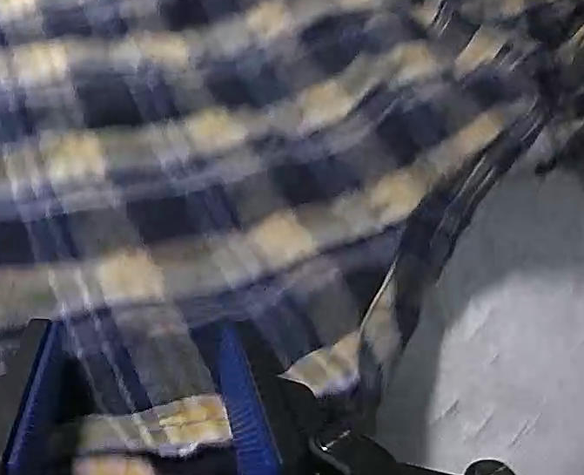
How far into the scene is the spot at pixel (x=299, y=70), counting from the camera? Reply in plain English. Roughly 20.0cm.
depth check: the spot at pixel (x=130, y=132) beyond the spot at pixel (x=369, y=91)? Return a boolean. False
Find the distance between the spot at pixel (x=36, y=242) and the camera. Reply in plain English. The spot at pixel (x=36, y=242) sits about 12.8cm away.
